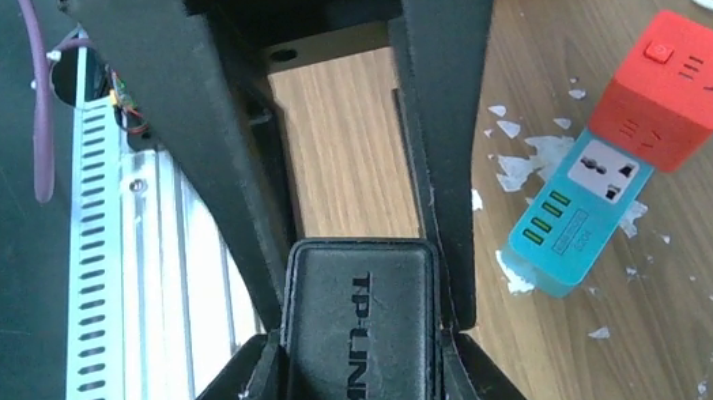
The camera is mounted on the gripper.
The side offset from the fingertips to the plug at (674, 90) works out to 17.1 centimeters right.
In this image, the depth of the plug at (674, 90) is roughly 28.5 centimeters.
